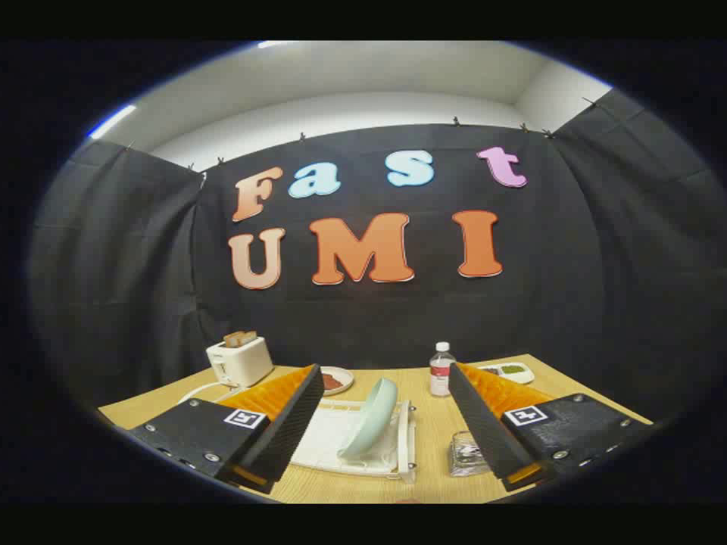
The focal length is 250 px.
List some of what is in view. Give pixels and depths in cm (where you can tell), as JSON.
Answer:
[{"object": "white rack", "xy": [341, 446]}, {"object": "table", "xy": [429, 424], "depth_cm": 42.4}, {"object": "plate", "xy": [366, 428]}, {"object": "clear basket", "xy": [466, 453]}, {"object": "bottle", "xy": [441, 369], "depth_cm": 51.5}, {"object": "toaster", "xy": [239, 360], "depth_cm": 61.3}]

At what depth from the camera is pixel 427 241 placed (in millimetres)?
810

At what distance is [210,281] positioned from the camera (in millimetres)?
964

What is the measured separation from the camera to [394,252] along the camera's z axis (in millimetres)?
830

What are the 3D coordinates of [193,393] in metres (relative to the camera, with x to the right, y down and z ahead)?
(-0.520, 0.403, 0.524)

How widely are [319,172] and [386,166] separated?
26.5 cm

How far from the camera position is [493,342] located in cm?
74.5

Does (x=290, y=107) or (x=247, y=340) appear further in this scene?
(x=290, y=107)

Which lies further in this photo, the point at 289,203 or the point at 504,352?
the point at 289,203

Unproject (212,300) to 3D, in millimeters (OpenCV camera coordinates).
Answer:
(-685, 138, 966)

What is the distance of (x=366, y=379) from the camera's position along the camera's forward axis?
718 millimetres

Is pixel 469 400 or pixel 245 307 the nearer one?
pixel 469 400

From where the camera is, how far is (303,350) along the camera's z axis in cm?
87.7

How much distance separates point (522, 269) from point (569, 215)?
0.343 m

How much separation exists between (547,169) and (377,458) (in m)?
1.196

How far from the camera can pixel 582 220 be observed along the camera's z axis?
666mm

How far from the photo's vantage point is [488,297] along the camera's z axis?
29.92 inches

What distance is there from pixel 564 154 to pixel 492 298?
0.819m
